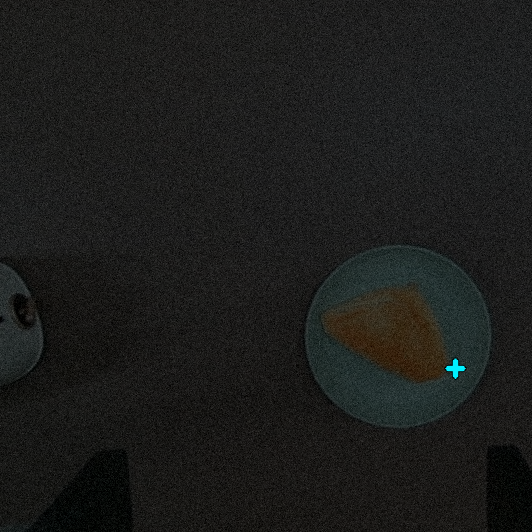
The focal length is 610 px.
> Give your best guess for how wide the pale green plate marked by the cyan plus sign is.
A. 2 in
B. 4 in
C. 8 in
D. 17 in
C
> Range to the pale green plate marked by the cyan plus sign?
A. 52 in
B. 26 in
B
